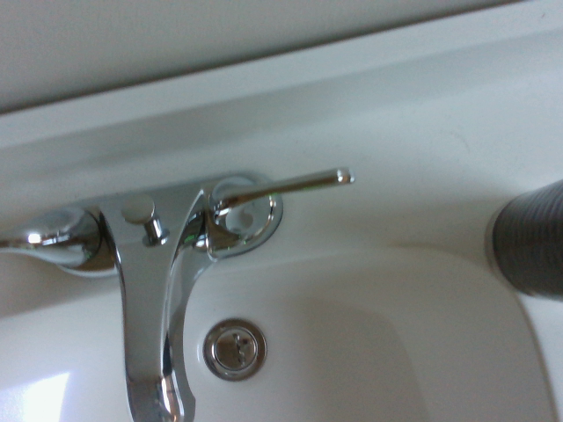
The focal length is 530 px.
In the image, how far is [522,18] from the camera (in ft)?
0.83

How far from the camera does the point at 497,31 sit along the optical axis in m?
0.25
